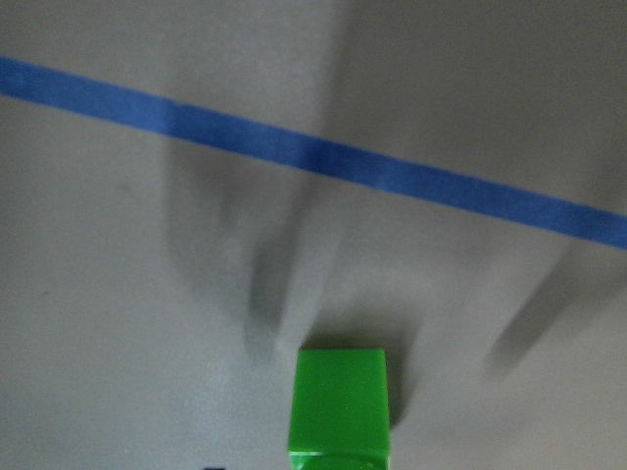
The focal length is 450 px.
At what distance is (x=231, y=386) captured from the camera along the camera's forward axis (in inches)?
7.17

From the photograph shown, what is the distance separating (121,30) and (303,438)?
120 mm

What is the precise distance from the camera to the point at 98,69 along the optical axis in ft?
0.34

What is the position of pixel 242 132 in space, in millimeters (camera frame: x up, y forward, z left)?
(25, 112, 18)

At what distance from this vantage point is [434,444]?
7.84 inches

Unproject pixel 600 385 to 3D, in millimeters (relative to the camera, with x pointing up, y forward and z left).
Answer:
(-56, 165, -104)

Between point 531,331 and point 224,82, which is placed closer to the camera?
point 224,82

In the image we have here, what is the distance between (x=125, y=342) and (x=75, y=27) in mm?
112

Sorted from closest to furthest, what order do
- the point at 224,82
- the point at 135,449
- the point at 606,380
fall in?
the point at 224,82, the point at 606,380, the point at 135,449

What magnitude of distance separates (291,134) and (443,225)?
0.05m

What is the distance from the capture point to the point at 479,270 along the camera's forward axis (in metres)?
0.14

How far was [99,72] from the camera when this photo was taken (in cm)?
10.5

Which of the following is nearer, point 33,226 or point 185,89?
point 185,89

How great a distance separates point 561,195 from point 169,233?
0.357ft

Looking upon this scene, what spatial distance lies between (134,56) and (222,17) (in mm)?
23

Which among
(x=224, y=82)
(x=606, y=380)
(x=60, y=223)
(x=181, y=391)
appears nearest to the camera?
(x=224, y=82)

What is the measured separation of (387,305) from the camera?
14.7 centimetres

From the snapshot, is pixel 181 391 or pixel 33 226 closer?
pixel 33 226

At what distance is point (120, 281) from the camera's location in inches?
5.86

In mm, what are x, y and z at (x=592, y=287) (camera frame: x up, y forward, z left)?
(-16, 136, -83)

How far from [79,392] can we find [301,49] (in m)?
0.17

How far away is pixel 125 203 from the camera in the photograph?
5.07 inches

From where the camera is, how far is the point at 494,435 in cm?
19.1
